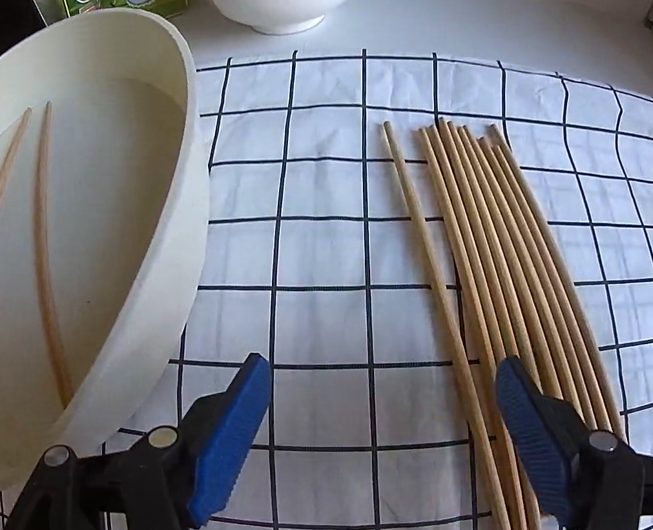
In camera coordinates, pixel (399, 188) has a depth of 21.7 cm.
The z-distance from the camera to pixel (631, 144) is 22.1 cm.
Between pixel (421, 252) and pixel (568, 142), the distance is 14.2 cm.
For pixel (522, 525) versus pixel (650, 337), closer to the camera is pixel (522, 525).
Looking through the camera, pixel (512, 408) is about 9.7 cm away.
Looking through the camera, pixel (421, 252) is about 20.1 cm away.
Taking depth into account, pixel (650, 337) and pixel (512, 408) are 15.9 cm apart.
